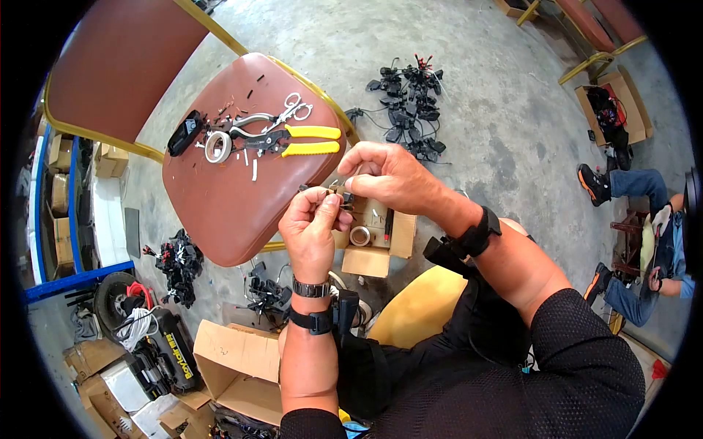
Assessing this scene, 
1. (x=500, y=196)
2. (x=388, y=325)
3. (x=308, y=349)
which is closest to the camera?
(x=308, y=349)

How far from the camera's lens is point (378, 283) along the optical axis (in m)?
0.803

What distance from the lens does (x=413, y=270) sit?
77.9cm

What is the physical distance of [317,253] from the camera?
0.266m

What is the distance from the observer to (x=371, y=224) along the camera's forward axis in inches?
31.02

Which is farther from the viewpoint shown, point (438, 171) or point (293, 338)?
point (438, 171)

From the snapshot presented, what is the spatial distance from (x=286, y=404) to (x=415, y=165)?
1.298 ft

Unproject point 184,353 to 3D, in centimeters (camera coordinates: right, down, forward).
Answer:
(-98.7, 74.6, 83.0)

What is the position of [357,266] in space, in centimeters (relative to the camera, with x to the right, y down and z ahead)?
(0.0, 13.4, 68.4)

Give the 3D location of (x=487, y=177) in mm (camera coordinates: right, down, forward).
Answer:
(493, -172, 737)

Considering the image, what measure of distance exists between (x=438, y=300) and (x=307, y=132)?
0.463 m

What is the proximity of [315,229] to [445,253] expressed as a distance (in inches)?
6.91

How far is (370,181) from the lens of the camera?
9.99 inches

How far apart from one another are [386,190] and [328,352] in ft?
0.804

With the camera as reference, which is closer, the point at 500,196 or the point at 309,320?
the point at 309,320

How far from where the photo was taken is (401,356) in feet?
1.468

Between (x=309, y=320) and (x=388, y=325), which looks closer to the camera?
(x=309, y=320)

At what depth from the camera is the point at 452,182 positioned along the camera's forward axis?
750 mm

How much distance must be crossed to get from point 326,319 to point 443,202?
0.217m

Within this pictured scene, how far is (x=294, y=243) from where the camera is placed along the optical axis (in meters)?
0.263

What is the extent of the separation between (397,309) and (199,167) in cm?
56.2

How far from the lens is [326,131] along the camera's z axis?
329 millimetres

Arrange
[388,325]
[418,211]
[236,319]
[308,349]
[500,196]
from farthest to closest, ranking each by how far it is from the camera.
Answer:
[236,319] → [500,196] → [388,325] → [308,349] → [418,211]
